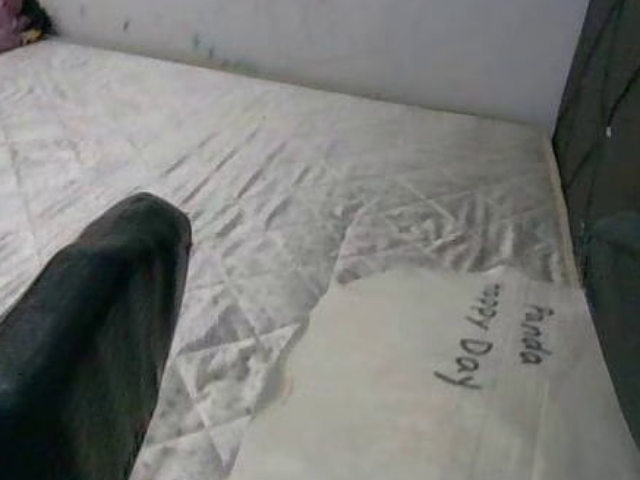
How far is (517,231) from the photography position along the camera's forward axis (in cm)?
88.6

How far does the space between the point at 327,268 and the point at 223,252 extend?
0.138 m

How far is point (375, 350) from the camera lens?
443mm

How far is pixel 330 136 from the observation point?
1.121 m

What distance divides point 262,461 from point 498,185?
0.744 m

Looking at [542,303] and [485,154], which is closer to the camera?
[542,303]

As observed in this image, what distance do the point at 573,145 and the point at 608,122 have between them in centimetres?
19.1

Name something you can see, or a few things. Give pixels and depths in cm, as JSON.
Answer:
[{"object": "pillow", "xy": [454, 445], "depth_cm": 35.5}]

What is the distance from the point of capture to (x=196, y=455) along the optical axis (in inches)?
21.16

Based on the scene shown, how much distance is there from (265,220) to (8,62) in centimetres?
86.4

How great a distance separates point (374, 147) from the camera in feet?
3.600

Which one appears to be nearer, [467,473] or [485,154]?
[467,473]

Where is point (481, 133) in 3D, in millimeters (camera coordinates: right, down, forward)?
(325, -214, 1181)

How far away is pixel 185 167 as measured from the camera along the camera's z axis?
3.194ft

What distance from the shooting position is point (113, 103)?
1175mm

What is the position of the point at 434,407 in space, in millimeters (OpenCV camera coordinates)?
(72, 105, 381)

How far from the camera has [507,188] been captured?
99.8cm

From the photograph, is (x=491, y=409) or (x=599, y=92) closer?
(x=491, y=409)
